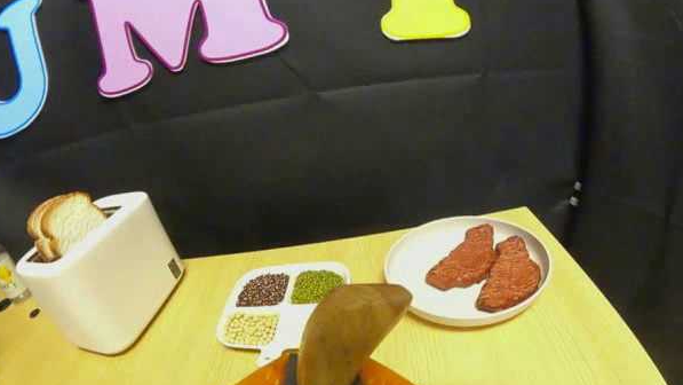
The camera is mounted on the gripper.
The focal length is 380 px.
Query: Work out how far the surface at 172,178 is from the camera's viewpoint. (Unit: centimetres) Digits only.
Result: 60.1
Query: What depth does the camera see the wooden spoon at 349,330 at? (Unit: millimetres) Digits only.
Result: 106
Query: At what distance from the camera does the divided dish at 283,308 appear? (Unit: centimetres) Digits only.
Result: 39.9
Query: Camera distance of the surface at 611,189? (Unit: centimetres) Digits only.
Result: 61.8
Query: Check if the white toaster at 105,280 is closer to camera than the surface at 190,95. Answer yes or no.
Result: yes
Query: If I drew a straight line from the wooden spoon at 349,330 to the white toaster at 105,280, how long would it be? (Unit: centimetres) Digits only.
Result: 37.6
